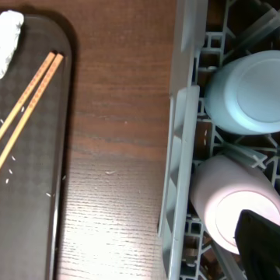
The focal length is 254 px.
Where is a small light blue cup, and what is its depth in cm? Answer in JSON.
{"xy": [263, 89], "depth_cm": 17.1}
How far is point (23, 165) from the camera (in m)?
0.32
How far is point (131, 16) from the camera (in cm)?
28.2
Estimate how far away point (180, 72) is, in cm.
22.2
